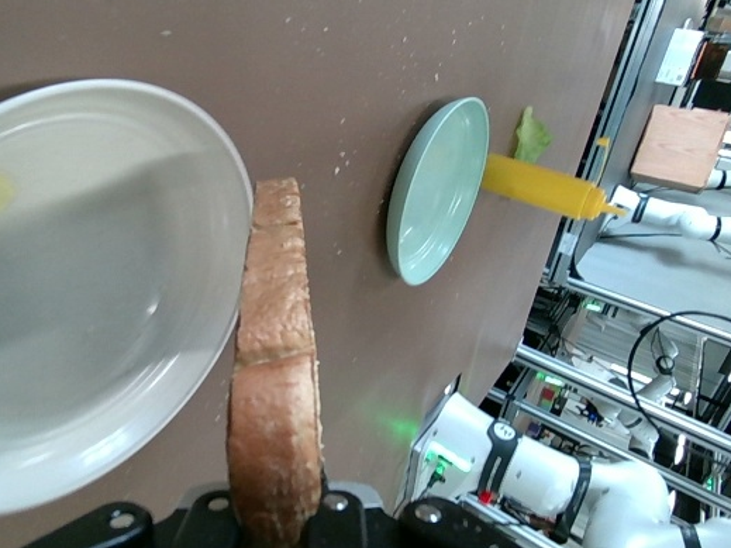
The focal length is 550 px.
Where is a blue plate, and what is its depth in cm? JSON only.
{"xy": [441, 173], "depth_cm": 59.5}
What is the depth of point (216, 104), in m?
0.299
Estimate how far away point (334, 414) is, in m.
0.607
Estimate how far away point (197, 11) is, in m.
0.268
